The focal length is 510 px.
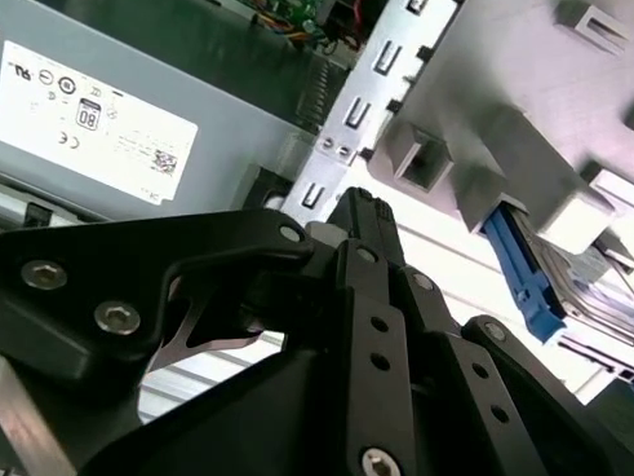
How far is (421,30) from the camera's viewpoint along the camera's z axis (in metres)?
0.172

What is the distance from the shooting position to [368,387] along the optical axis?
76 mm

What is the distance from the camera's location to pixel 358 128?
190mm

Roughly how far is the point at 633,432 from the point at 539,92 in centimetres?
177.7

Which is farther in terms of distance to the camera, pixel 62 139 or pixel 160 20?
pixel 160 20

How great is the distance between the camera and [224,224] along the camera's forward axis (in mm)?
107

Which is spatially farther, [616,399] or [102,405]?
[616,399]

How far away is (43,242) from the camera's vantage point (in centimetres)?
8.1

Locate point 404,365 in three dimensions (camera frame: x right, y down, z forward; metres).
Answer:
(0.015, 0.022, 0.086)

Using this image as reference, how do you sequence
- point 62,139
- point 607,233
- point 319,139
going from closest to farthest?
point 319,139 → point 62,139 → point 607,233

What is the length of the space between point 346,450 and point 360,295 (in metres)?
0.040

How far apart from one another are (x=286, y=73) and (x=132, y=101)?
8.8 centimetres

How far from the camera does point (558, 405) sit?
9.9 centimetres

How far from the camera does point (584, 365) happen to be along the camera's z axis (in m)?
0.473

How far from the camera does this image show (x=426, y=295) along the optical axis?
4.76 inches

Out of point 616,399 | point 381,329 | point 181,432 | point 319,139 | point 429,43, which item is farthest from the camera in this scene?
point 616,399

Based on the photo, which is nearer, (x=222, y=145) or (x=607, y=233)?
(x=222, y=145)

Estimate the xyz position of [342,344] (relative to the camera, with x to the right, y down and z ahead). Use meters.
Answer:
(0.004, 0.018, 0.084)

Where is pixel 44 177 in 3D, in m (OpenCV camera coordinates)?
(-0.118, -0.026, 0.223)

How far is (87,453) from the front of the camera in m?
0.067

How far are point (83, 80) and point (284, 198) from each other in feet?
0.297

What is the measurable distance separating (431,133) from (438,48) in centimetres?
5.7

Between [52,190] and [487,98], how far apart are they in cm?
27.3
